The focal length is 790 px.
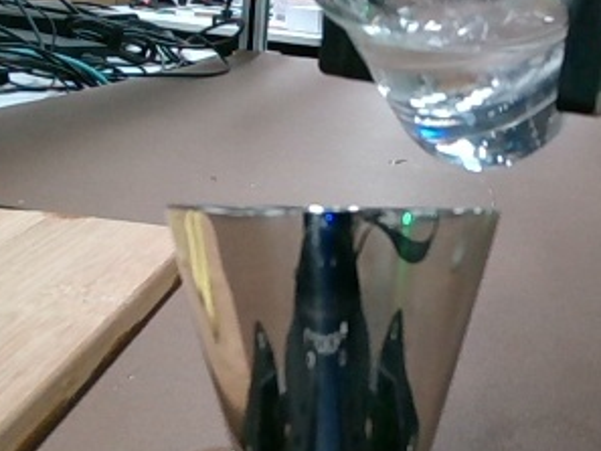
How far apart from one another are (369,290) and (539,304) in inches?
12.13

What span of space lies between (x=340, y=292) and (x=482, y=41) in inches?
6.40

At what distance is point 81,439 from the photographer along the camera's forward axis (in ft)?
0.84

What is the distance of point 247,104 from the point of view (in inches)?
34.81

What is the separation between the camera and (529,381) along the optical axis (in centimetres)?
30.8

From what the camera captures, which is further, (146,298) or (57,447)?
(146,298)

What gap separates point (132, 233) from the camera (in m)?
0.39

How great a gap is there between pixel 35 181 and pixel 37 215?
4.83 inches

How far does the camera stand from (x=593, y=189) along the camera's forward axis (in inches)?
24.89

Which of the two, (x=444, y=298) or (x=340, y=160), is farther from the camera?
(x=340, y=160)

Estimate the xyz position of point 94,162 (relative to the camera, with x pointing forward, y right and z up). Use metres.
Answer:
(0.584, -0.146, 0.046)

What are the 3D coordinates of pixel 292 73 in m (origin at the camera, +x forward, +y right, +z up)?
(1.186, -0.010, 0.230)

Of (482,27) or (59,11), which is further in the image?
(59,11)

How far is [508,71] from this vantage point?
238 mm

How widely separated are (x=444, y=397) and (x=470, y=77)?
0.302 feet

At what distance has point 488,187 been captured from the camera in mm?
611

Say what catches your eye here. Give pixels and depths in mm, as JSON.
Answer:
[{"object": "rigid steel cup", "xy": [332, 304], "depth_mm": 100}]

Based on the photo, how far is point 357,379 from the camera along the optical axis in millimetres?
102
